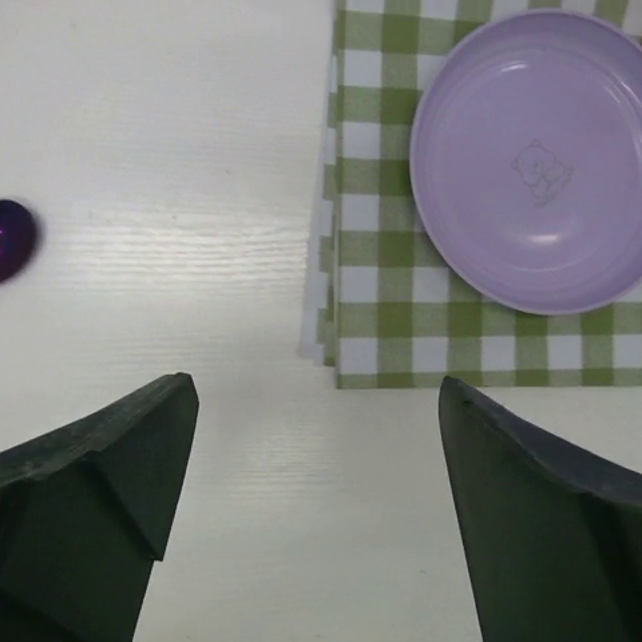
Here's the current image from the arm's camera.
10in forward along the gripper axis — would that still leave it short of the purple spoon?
no
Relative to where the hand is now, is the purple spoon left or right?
Pretty sure it's left.
